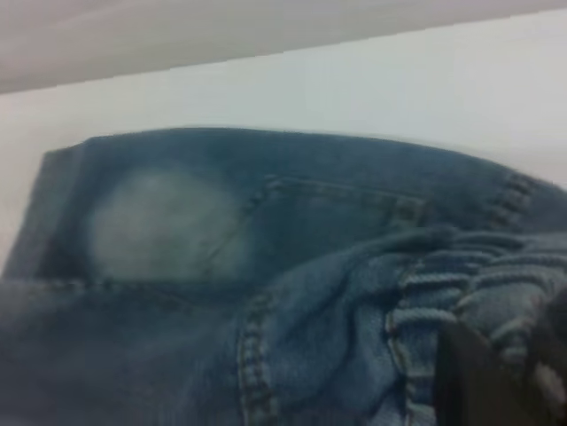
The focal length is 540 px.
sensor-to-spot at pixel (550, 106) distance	30.6 centimeters
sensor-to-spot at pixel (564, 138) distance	29.5 centimeters
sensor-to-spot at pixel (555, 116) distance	30.2 centimeters
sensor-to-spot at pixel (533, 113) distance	30.9 centimeters
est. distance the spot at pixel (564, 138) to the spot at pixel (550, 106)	2.3 centimeters
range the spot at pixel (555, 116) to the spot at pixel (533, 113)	1.2 centimeters
